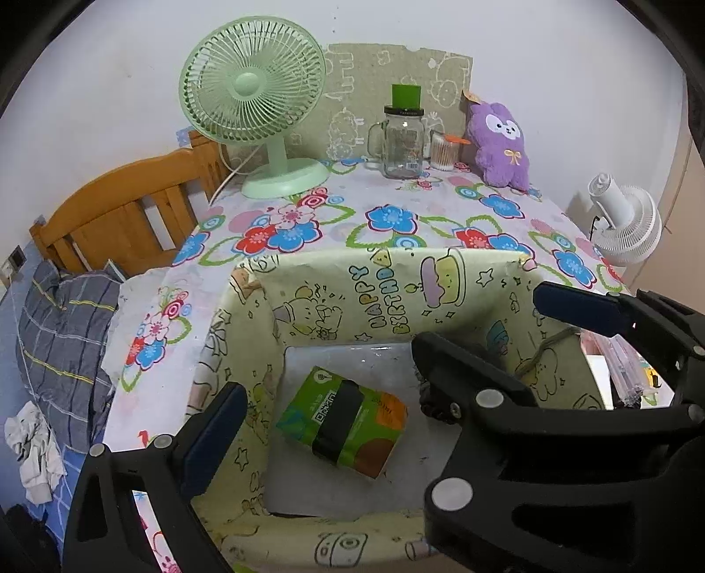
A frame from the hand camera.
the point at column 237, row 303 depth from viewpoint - 0.145 m
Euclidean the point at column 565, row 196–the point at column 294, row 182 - 0.827 m
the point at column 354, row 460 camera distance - 0.141 m
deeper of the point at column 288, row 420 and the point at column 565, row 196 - the point at column 565, row 196
